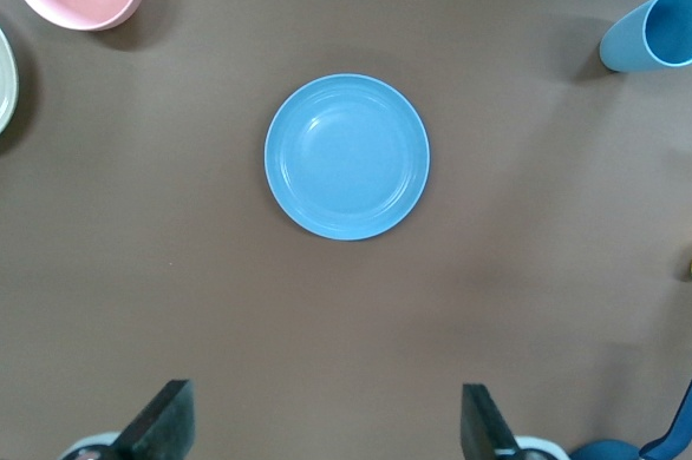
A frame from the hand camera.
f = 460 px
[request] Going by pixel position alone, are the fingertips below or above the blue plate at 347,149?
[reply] Below.
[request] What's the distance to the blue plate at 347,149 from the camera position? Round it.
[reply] Approximately 57 centimeters.
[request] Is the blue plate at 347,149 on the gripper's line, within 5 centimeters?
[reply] no
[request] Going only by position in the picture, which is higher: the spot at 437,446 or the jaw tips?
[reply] The jaw tips.
